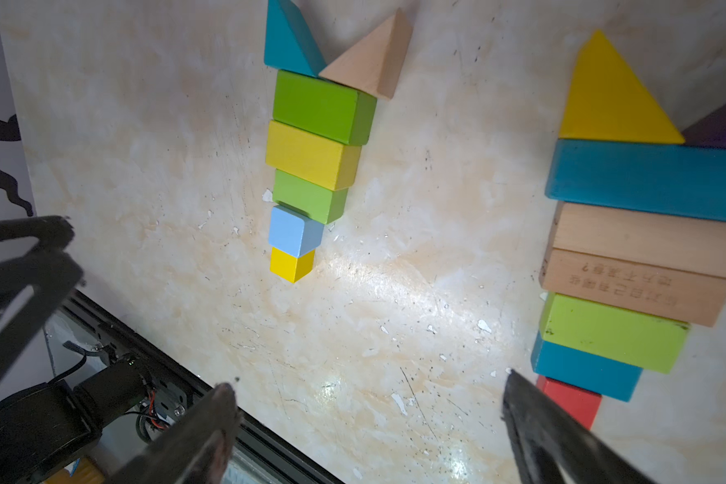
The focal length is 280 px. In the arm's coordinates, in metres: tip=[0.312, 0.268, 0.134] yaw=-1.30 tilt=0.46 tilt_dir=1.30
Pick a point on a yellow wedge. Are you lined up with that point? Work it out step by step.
Yellow wedge: at (611, 94)
Going straight down, the gripper lands at: (437, 277)
Error right in the picture ≈ 0.075 m
Error up in the picture ≈ 0.102 m
Picture right, in the arm's axes = (cos(yaw), sin(yaw)) = (cos(-1.30), sin(-1.30)) = (0.267, -0.964)
Picture up, in the arm's axes = (-sin(yaw), cos(yaw)) = (0.964, 0.267)
Move = error right * picture right + error up * picture up = 0.075 * (0.267, -0.964) + 0.102 * (0.964, 0.267) = (0.118, -0.045) m
Target = tip + move = (0.312, 0.268) + (0.118, -0.045) = (0.430, 0.223) m
Distance to move = sqrt(0.118^2 + (-0.045)^2) = 0.126 m
Lined up (within 0.02 m)? 0.126 >= 0.02, so no
